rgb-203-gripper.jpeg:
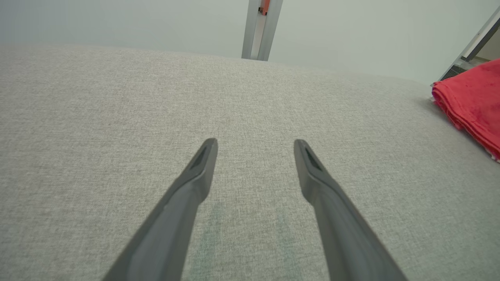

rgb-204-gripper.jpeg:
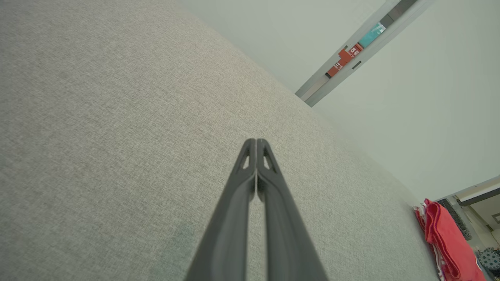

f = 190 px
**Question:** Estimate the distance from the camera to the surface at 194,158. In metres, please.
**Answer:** 0.192 metres.

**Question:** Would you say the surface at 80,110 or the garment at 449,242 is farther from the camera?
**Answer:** The garment at 449,242.

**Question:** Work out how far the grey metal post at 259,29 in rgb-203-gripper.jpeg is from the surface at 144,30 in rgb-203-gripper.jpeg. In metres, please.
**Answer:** 0.351 metres.

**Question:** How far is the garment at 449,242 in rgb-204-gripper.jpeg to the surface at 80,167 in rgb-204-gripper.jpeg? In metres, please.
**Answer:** 0.627 metres.

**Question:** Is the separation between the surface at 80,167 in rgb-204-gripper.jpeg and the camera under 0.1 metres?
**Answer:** No.

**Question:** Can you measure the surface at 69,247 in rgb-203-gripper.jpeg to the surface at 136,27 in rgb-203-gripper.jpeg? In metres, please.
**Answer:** 0.610 metres.

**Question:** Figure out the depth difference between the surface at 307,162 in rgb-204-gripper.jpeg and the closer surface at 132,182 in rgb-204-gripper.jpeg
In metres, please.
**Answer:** 0.147 metres.

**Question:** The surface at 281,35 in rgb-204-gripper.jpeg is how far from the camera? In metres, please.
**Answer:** 0.662 metres.

